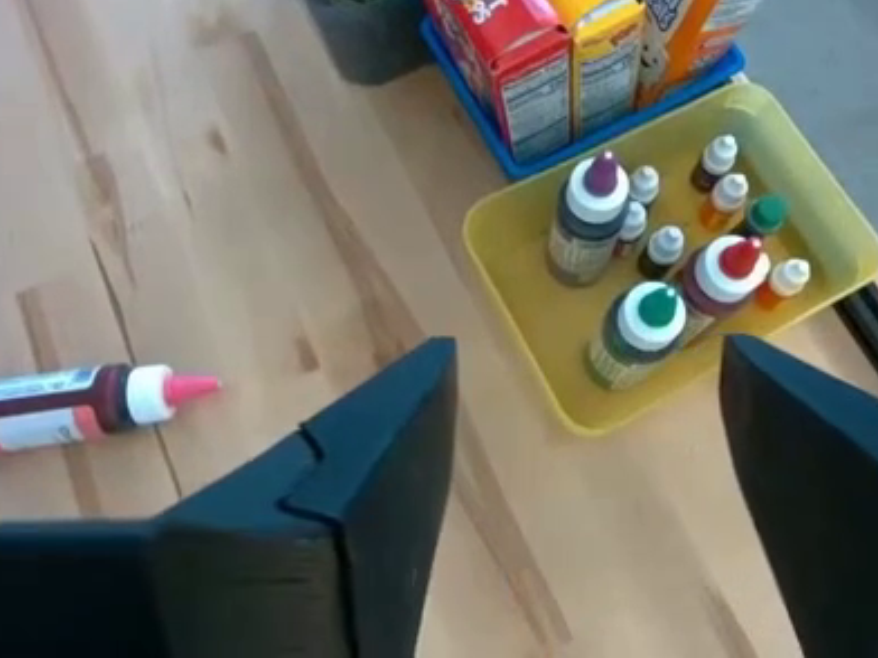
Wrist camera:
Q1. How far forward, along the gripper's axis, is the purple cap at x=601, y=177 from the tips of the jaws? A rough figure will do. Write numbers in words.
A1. Nine inches

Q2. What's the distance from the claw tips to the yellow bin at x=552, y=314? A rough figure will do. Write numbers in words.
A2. Twelve inches

